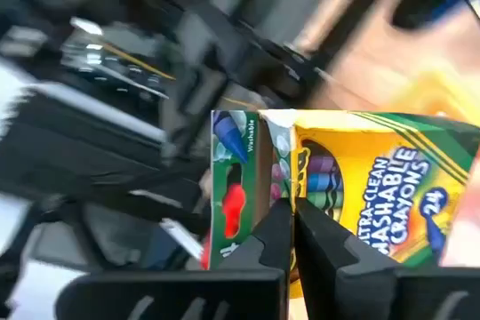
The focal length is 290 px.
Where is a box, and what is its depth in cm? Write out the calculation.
Pixel: (390, 159)
Opposite edges: (214, 185), (463, 190)
Size in the image = sqrt((463 - 214)**2 + (190 - 185)**2) = 249 px
True size ~ 11.3 cm
Distance = focal length * true size / size in the image = 290 * 11.3 / 249 = 13.2 cm
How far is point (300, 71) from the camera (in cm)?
53.9
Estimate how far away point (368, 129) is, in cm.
11.6
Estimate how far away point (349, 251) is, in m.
0.07
